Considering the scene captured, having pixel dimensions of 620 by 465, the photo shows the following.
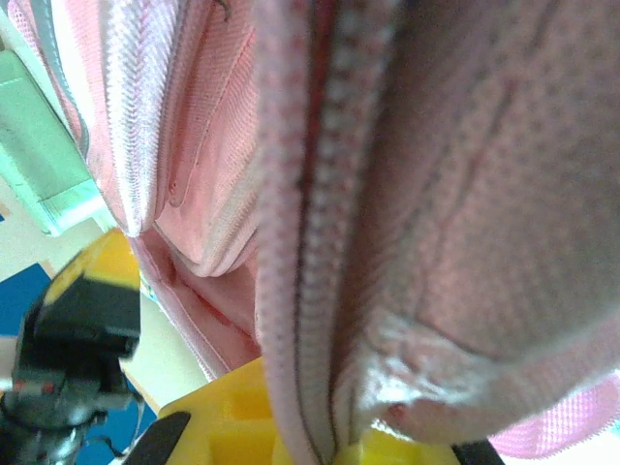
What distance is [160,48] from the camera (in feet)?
0.335

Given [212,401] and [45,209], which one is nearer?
[212,401]

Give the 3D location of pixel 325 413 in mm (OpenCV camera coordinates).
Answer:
(3, 28, 59)

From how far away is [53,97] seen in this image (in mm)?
512

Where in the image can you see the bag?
(465, 194)

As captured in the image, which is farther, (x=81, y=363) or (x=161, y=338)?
(x=161, y=338)

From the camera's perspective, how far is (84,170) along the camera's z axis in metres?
0.559

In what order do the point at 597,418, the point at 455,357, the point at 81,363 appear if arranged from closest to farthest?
the point at 455,357
the point at 597,418
the point at 81,363

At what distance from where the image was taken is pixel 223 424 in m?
0.060

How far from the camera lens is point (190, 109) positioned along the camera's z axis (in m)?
0.123

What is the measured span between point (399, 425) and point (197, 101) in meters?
0.107

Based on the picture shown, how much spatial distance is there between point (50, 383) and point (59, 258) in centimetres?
68.4

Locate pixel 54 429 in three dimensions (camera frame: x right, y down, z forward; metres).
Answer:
(-0.161, 0.125, 0.239)

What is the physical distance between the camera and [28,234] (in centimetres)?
77.5

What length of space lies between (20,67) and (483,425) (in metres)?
0.673

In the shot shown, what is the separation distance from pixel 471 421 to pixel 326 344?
0.028 meters

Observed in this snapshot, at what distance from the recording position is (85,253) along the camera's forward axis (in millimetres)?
253

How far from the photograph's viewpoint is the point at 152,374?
31.96 inches
